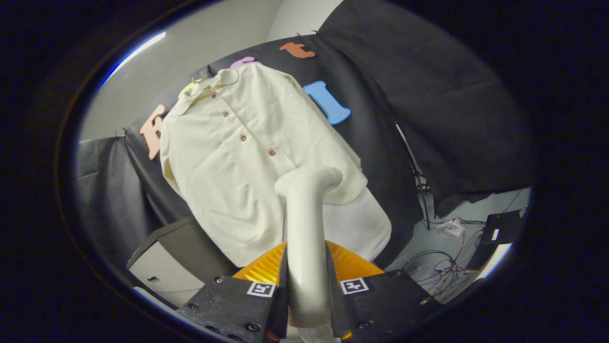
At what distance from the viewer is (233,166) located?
1.045 ft

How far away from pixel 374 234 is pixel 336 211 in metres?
0.12

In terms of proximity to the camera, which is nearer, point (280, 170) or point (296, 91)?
point (280, 170)

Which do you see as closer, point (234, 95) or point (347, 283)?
point (347, 283)

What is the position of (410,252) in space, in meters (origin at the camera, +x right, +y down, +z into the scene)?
(0.835, 0.692, 0.920)

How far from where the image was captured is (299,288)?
8.1cm

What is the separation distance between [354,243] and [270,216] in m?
0.20

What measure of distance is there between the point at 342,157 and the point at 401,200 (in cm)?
73.3

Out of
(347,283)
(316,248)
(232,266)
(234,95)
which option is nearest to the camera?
(347,283)

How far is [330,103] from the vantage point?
0.69 m

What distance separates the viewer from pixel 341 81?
0.73 m

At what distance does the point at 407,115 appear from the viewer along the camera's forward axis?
2.251 ft

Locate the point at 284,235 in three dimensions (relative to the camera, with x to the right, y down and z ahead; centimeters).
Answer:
(-5.0, 14.3, 31.3)

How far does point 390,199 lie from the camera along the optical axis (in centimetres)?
80.3

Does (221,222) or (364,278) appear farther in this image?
(221,222)

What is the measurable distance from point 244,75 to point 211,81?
0.13m

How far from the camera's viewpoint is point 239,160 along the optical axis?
0.32m

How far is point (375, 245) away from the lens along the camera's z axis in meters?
0.31

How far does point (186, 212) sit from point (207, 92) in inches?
27.54

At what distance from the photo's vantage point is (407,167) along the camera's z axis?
0.83m

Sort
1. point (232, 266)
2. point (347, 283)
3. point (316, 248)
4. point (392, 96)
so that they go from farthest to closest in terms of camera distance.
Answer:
point (392, 96) → point (232, 266) → point (316, 248) → point (347, 283)

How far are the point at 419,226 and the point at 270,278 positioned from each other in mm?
1381

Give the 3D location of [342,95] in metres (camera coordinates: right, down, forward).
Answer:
(0.190, -0.520, 0.737)
